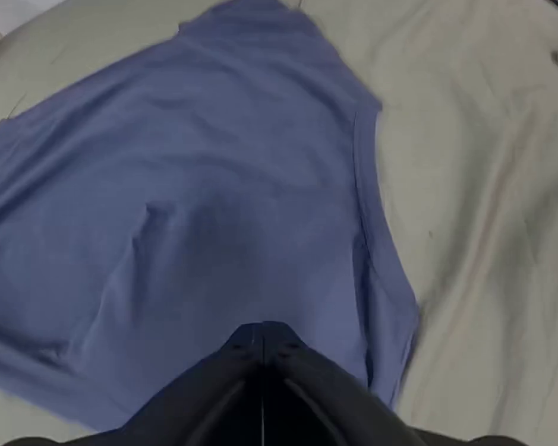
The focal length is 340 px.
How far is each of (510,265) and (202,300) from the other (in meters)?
0.220

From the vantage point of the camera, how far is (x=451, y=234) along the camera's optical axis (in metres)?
0.223

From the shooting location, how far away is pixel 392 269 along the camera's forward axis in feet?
0.725

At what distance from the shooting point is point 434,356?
189 mm

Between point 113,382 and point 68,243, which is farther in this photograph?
point 68,243

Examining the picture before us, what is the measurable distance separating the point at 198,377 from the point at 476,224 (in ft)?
0.717

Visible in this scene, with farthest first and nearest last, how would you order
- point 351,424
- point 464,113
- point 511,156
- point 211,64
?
1. point 211,64
2. point 464,113
3. point 511,156
4. point 351,424

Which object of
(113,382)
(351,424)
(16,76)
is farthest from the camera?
(16,76)

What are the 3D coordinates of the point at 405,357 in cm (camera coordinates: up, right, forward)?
(-8.4, 7.8, 19.1)

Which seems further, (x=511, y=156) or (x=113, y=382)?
(x=511, y=156)

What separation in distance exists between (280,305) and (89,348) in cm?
15.4

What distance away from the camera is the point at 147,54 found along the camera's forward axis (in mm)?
402

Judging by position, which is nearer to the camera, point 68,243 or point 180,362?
point 180,362

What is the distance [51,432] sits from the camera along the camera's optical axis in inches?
7.81

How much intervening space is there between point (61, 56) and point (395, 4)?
616 mm

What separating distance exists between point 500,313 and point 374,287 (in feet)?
0.293

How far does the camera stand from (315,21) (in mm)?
383

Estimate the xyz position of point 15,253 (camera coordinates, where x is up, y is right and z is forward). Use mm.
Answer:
(-40, -279, 288)

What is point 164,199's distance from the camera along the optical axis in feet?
0.925

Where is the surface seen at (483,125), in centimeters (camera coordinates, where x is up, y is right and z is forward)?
(8.3, 18.6, 26.1)

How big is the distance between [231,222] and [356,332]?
124 mm

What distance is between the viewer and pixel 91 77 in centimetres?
41.6

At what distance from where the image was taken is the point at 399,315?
0.204 m
